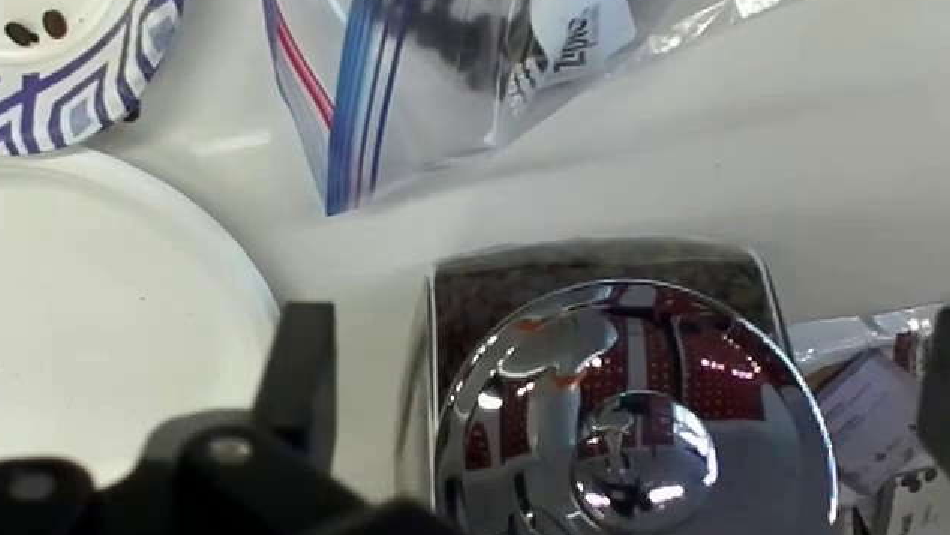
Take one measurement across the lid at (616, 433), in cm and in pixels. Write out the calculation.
Real span: about 12.6 cm
Endpoints: (439, 425), (828, 444)
Apparent span = sqrt((828 - 439)^2 + (444 - 425)^2) = 389 px
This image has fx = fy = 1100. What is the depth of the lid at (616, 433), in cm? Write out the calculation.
Distance from the camera = focal length * real span / apparent span = 1100 * 12.6 / 389 = 35.6 cm
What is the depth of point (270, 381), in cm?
13.2
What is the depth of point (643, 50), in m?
0.440
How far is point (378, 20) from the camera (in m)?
0.342
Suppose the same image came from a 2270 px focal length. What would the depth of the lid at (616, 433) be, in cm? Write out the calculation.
Distance from the camera = focal length * real span / apparent span = 2270 * 12.6 / 389 = 73.5 cm
